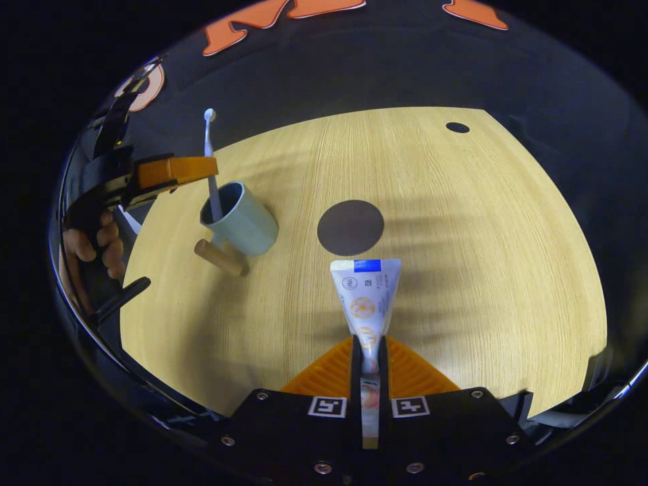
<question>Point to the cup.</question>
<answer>x=239, y=219</answer>
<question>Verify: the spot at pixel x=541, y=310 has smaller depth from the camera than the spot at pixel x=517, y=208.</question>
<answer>yep</answer>
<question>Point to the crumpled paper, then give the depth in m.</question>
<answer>can't see any crumpled paper</answer>
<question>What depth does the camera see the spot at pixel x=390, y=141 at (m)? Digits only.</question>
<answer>0.362</answer>
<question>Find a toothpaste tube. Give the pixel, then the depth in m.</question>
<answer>x=366, y=296, 0.130 metres</answer>
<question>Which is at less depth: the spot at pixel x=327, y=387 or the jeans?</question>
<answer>no jeans in this image</answer>
